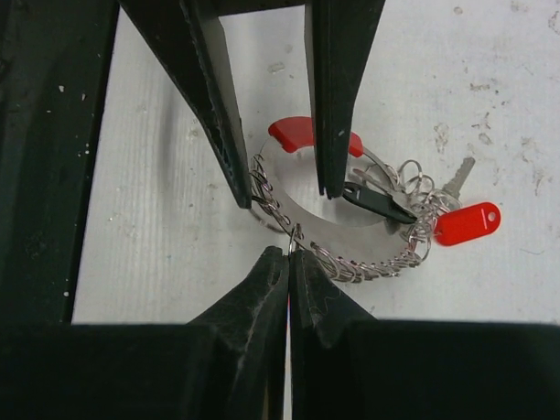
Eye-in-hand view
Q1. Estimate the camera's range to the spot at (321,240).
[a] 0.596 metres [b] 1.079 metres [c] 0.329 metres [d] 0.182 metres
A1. d

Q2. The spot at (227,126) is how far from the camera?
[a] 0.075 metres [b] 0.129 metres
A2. b

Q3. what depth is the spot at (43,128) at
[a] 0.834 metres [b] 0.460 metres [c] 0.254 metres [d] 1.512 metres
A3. c

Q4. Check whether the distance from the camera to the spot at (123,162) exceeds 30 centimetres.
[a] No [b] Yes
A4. a

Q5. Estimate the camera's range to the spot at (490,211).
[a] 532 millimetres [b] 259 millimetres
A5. b

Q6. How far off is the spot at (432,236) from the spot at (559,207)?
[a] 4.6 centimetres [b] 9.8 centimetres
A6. b

